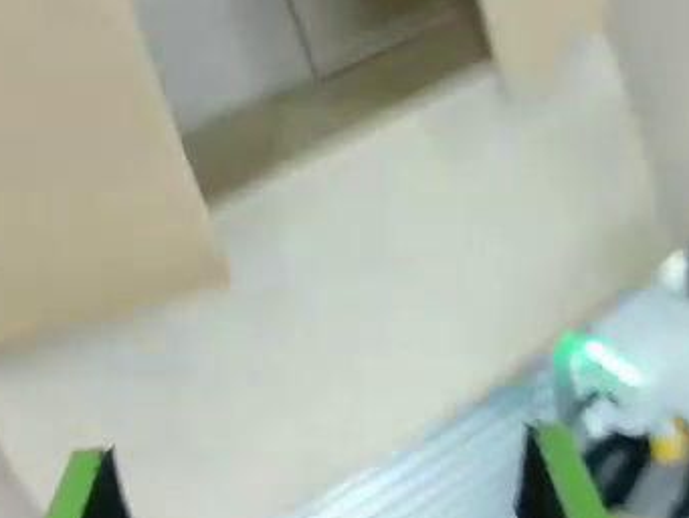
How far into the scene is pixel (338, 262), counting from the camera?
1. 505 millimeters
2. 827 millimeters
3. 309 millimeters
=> 3. 309 millimeters
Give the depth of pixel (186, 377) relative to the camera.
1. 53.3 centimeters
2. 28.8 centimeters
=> 2. 28.8 centimeters
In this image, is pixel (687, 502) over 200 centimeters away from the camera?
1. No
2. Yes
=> 1. No
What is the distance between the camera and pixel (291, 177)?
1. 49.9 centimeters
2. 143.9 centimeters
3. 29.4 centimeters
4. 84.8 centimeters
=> 3. 29.4 centimeters
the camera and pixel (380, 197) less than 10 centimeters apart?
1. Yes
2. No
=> 2. No
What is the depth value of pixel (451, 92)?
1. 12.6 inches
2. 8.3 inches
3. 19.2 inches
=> 1. 12.6 inches
